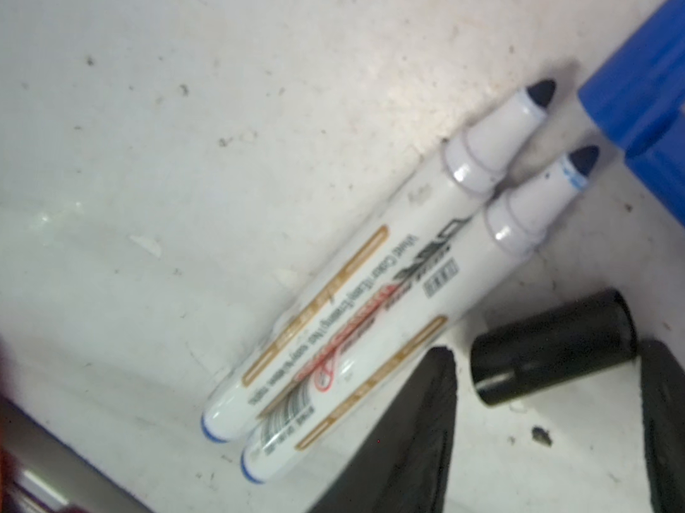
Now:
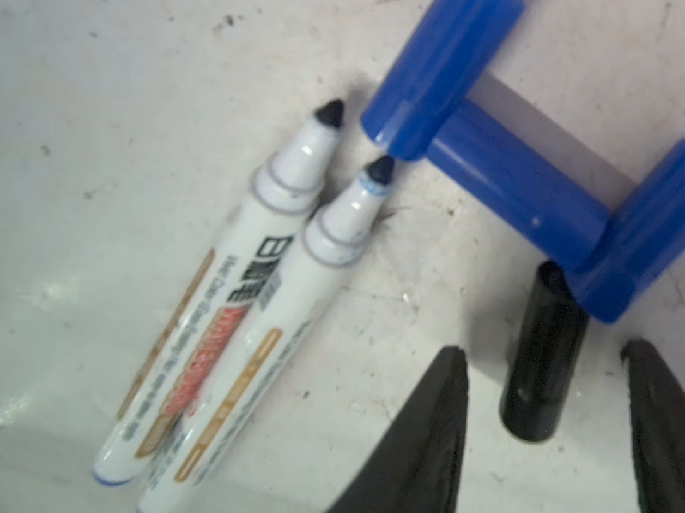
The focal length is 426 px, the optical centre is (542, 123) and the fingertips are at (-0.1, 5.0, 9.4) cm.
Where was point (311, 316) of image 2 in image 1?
[476, 306]
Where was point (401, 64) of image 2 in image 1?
[640, 39]
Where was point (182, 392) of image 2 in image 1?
[315, 362]
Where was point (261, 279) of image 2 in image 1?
[425, 259]
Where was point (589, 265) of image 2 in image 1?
out of view
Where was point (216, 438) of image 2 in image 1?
[347, 413]
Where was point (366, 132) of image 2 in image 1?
[588, 114]
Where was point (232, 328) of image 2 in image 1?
[381, 304]
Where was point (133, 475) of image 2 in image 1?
[240, 435]
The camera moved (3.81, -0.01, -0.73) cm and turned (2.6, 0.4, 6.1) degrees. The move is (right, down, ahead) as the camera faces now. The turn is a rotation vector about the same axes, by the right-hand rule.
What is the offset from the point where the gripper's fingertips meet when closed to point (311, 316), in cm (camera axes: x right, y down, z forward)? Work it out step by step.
In image 1: (476, 306)
Lens distortion: small
Corrected for the turn = (476, 306) rotated by (-2.6, -0.4, -6.1) degrees = (493, 336)
Parallax in x = 493 - 311 = 182 px
Pixels from centre = 493 - 542 = -49 px
Depth = (focal length · move right - pixels from centre · move ahead) / parallax = (426 · 3.81 - (-49) · (-0.73)) / 182 = (1623.06 - 35.77) / 182 = 1587.29 / 182 = 8.7 cm
Right of the camera ≈ -4.7 cm
Down from the camera ≈ 3.7 cm
Offset = (right, down, depth) - fingertips = (-4.7, 3.7, 8.7) - (-0.1, 5.0, 9.4) = (-4.6, -1.3, -0.7) cm
Would the fingertips close on that exact spot? maybe
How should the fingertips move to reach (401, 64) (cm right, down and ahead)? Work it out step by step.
In image 1: (640, 39)
Lens distortion: small
Corrected for the turn = (640, 39) rotated by (-2.6, -0.4, -6.1) degrees = (628, 49)
Parallax in x = 628 - 401 = 227 px
Pixels from centre = 628 - 542 = 86 px
Depth = (focal length · move right - pixels from centre · move ahead) / parallax = (426 · 3.81 - 86 · (-0.73)) / 227 = (1623.06 - (-62.78)) / 227 = 1685.84 / 227 = 7.4 cm
Right of the camera = (x - centre x) · depth / focal length = (401 - 542) · 7.4 / 426 = -2.4 cm
Down from the camera = (y - centre y) · depth / focal length = (64 - 123) · 7.4 / 426 = -1.0 cm
Offset = (right, down, depth) - fingertips = (-2.4, -1.0, 7.4) - (-0.1, 5.0, 9.4) = (-2.3, -6.0, -2.0) cm
Would the fingertips close on that exact spot? no
